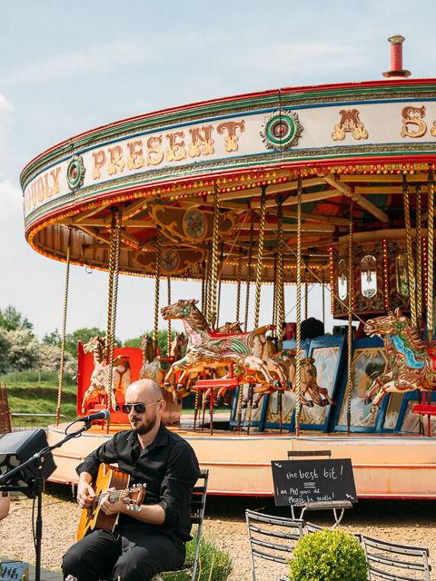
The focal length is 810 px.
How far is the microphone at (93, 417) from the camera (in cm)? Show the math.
Edges: (76, 421), (109, 410)
Physical span parallel to the image plane ≈ 19.5 cm
Apparent span = √((109 − 76)² + (421 − 410)²) = 35 px
Depth = focal length × physical span ÷ apparent span = 810 × 19.5 ÷ 35 = 451.3 cm
